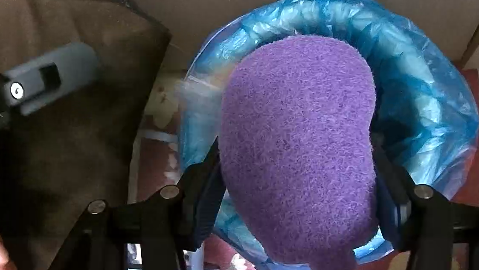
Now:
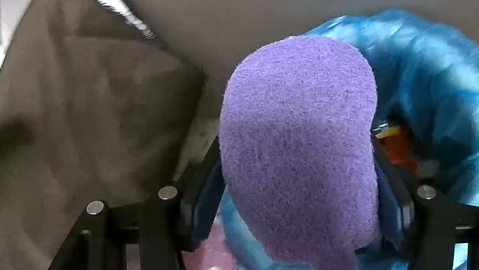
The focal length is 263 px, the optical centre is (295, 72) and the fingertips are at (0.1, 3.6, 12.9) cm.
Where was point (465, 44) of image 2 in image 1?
[417, 36]
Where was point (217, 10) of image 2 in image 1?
out of view
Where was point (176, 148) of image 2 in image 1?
[141, 106]
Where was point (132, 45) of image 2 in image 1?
[104, 6]
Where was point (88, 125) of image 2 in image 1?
[60, 86]
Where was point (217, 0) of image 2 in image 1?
out of view
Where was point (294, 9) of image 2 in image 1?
out of view
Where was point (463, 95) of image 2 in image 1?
[409, 82]
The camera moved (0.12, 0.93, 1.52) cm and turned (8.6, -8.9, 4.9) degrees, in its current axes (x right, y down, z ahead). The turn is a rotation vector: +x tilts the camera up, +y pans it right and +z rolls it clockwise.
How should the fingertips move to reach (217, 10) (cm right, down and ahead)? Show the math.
Same point in image 1: out of view, so can't triangulate
Estimated depth ~ 24.4 cm
Right of the camera ~ -7.6 cm
Down from the camera ~ -6.0 cm
Offset = (right, down, depth) - fingertips = (-7.6, -6.0, 24.4) - (0.1, 3.6, 12.9) = (-7.7, -9.6, 11.5) cm
Is that point where the fingertips would close? no
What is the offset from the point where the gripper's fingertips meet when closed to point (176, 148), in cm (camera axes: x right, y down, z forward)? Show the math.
Same point in image 1: (141, 106)
Lens distortion: too large to triangulate
Estimated depth ~ 24.8 cm
Right of the camera ~ -12.6 cm
Down from the camera ~ 8.0 cm
Offset = (right, down, depth) - fingertips = (-12.6, 8.0, 24.8) - (0.1, 3.6, 12.9) = (-12.7, 4.4, 11.9) cm
Is that point where the fingertips would close? no
